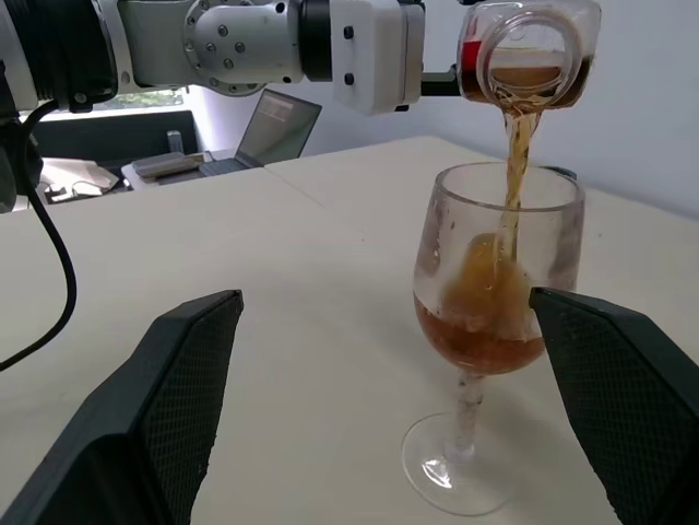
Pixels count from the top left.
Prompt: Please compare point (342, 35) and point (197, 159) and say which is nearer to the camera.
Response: point (342, 35)

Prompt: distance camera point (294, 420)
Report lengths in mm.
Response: 291 millimetres

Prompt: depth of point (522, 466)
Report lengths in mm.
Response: 259 millimetres

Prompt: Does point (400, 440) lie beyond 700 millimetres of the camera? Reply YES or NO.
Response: NO

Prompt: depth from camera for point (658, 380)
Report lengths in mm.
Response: 64 millimetres

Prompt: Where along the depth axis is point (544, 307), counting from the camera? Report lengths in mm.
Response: 99 millimetres

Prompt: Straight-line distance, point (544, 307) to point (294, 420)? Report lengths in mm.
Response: 229 millimetres

